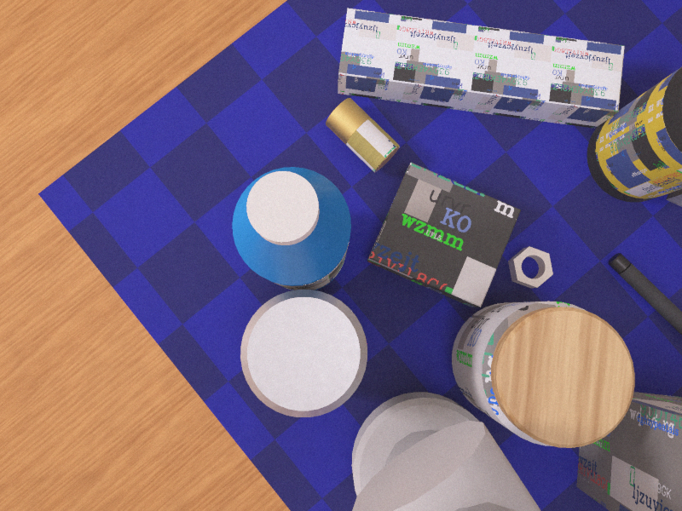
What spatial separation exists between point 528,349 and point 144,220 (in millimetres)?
279

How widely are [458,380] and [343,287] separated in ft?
0.336

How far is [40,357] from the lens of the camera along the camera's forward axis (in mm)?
1144

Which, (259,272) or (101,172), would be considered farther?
(101,172)

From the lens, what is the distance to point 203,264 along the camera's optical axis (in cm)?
43.2

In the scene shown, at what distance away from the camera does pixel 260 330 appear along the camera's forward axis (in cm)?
30.7

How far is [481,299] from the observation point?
15.87 inches

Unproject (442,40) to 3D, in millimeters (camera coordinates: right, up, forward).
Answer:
(70, 147, 409)

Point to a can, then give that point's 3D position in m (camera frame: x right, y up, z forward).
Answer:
(303, 353), at (-0.019, -0.050, 0.306)

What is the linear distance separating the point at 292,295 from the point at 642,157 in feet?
0.776

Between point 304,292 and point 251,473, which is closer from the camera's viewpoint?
point 304,292

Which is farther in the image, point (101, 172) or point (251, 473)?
point (251, 473)

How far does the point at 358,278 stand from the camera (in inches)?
17.02

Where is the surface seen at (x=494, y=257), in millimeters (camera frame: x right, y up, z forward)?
(104, -1, 406)

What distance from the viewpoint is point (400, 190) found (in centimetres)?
40.9

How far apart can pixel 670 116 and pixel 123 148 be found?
14.15 inches

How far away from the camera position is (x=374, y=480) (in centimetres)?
29.8

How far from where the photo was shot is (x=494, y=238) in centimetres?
40.7

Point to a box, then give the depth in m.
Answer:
(444, 236), 0.407 m
